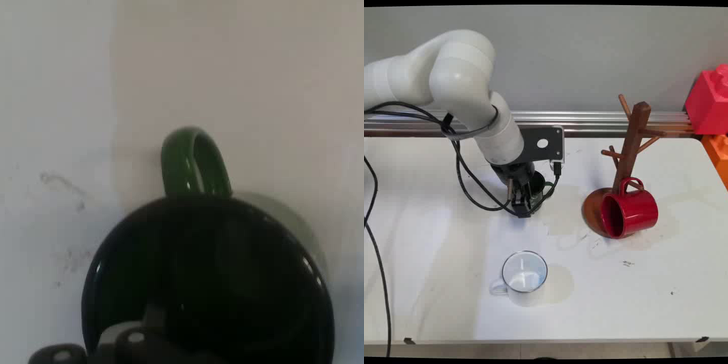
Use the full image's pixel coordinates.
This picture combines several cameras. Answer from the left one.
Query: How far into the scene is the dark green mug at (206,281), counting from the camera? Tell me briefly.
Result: It's about 25.5 centimetres away.
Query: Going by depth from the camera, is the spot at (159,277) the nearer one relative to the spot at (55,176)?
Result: Yes
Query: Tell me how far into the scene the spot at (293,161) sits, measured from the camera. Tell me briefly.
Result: 25.9 centimetres from the camera.
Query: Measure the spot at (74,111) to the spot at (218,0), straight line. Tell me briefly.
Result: It comes to 8.9 centimetres.
